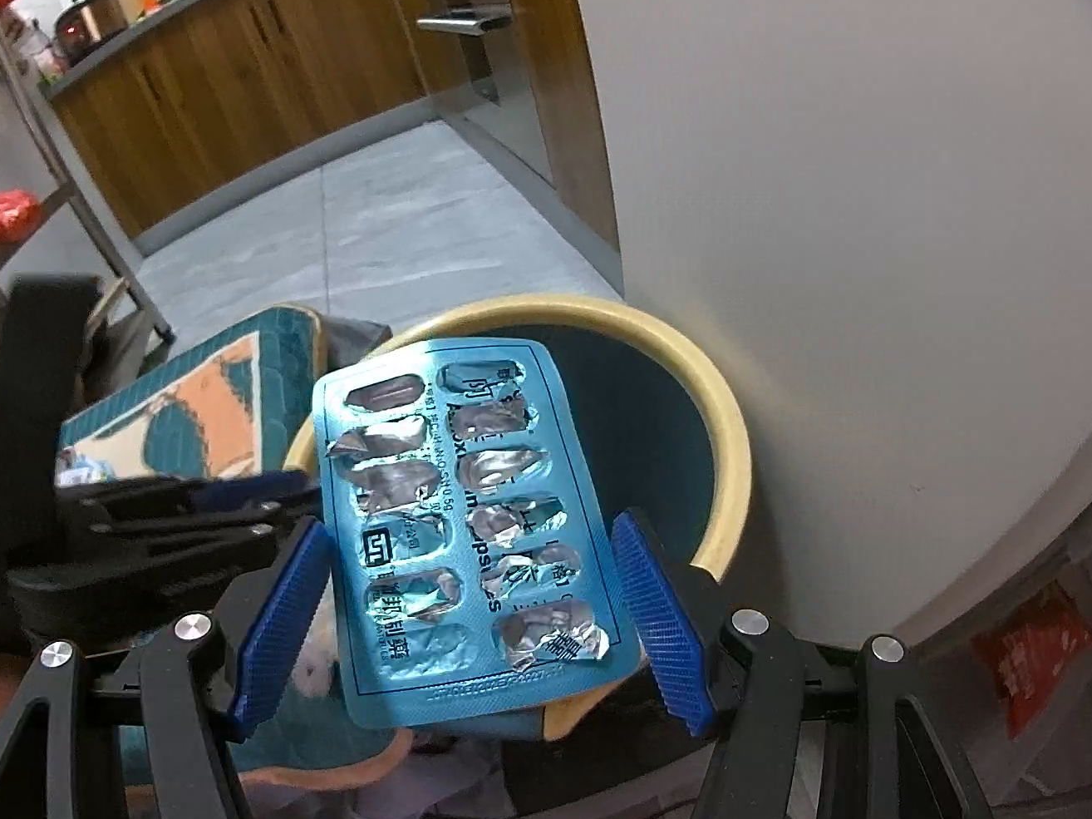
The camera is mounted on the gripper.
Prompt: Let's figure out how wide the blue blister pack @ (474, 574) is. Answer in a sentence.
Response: I'd estimate 6.4 cm.

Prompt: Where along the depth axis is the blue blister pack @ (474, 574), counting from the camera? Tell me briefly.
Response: Roughly 11.2 cm.

